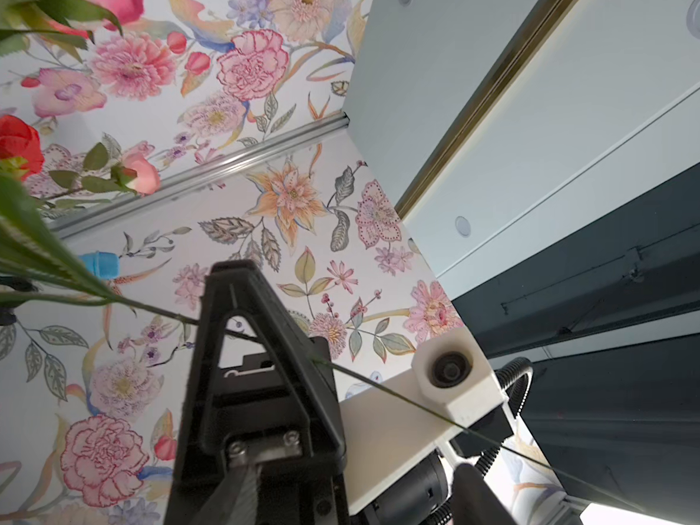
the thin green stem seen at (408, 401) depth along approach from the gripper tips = 7.2 centimetres.
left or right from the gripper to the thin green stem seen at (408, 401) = Right.
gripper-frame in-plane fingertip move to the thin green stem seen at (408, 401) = Right 2.4 centimetres and down 4.6 centimetres.
